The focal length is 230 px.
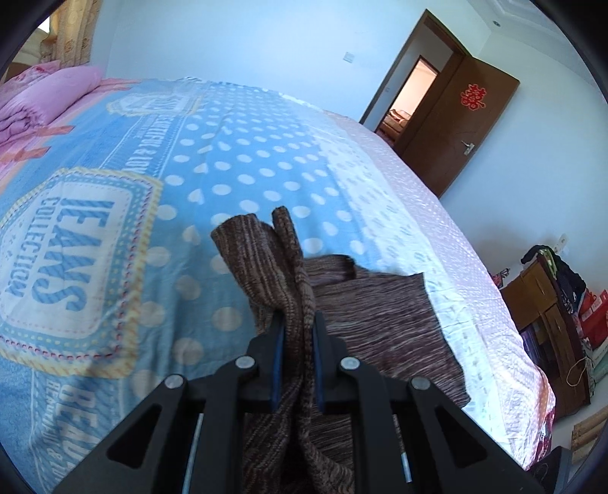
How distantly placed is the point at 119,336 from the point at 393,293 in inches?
13.99

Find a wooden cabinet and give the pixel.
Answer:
(547, 300)

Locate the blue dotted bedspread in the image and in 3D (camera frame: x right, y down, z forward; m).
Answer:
(247, 152), at (-0.106, -0.228, 0.454)

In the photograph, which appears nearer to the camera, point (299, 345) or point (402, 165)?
point (299, 345)

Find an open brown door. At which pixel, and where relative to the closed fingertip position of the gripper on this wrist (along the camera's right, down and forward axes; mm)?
(475, 125), offset (1774, -1355, 1374)

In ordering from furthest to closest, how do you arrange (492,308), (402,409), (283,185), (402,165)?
(402,165)
(492,308)
(283,185)
(402,409)

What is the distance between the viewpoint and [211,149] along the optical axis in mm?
412

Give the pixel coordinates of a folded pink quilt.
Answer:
[49,99]

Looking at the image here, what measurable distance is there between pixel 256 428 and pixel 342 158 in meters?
0.68

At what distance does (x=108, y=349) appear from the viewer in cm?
15.3

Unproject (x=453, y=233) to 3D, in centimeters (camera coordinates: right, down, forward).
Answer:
(52.7, -8.7, 65.4)

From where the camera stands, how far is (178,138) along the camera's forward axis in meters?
0.40

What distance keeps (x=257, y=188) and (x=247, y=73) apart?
175.7 cm

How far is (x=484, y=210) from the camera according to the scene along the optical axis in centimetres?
161.9

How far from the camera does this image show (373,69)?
153.7cm

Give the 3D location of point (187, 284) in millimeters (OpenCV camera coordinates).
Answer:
(-122, 28, 237)

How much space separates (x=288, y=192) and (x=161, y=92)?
26.62 inches

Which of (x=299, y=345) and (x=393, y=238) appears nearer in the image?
(x=299, y=345)

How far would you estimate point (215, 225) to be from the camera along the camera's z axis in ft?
0.99

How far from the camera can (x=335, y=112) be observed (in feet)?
6.21

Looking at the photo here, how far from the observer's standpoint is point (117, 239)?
0.22m
